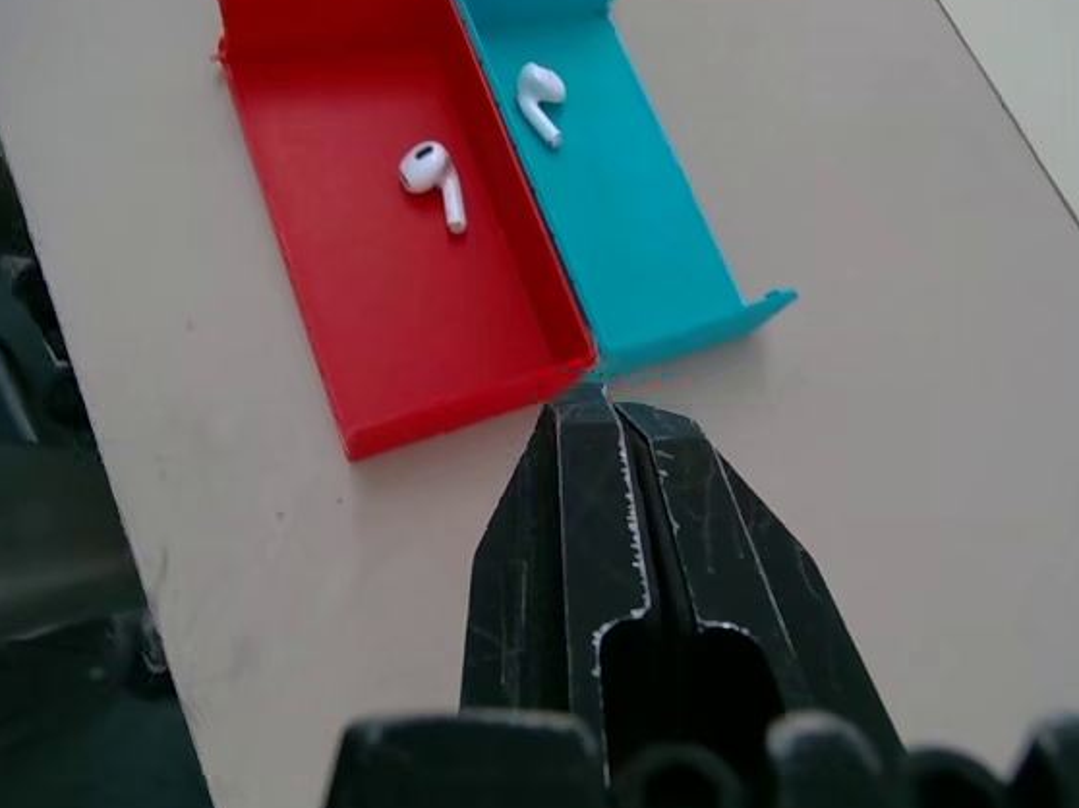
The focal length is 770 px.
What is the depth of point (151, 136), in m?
0.248
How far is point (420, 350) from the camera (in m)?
0.243
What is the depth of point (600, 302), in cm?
26.5
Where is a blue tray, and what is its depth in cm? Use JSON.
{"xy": [656, 223], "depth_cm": 28.2}
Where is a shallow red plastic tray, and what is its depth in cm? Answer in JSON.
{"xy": [441, 329], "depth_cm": 24.7}
